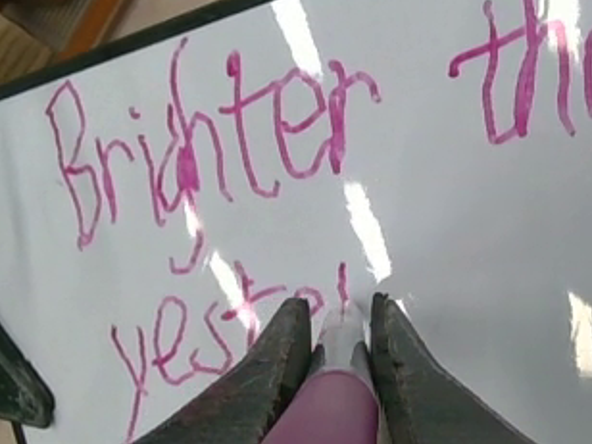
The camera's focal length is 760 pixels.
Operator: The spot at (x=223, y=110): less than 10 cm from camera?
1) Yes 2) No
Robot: 2) No
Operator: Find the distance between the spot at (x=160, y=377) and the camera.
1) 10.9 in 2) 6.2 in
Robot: 1) 10.9 in
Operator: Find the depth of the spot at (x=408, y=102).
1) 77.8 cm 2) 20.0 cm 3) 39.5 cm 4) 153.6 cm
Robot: 2) 20.0 cm
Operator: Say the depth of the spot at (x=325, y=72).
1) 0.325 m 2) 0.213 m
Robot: 2) 0.213 m
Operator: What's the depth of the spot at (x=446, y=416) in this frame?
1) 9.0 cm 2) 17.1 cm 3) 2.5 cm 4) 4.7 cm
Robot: 1) 9.0 cm
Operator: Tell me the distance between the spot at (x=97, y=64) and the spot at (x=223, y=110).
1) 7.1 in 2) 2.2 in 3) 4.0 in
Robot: 2) 2.2 in
